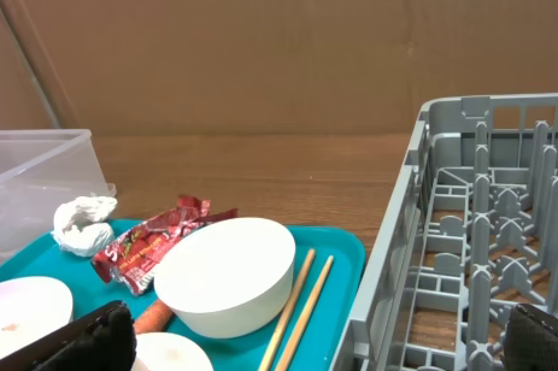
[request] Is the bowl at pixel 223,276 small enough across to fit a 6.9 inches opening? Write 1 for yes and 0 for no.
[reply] 1
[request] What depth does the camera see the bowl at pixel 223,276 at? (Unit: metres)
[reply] 0.329 metres
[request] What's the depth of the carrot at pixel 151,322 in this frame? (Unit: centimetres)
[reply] 31.9 centimetres
